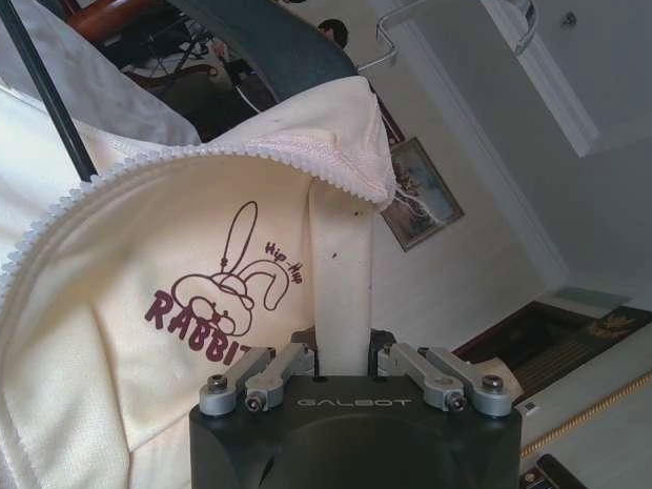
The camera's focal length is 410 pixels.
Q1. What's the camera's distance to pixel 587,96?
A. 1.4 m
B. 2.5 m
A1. B

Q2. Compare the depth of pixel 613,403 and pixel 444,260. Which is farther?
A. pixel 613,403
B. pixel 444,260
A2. B

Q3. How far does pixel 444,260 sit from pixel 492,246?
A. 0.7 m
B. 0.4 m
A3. B

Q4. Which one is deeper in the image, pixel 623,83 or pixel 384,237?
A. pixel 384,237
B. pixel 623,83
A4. A

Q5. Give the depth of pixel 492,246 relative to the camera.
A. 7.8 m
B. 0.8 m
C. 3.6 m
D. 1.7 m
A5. C

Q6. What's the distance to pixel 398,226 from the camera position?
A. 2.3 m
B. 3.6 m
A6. B

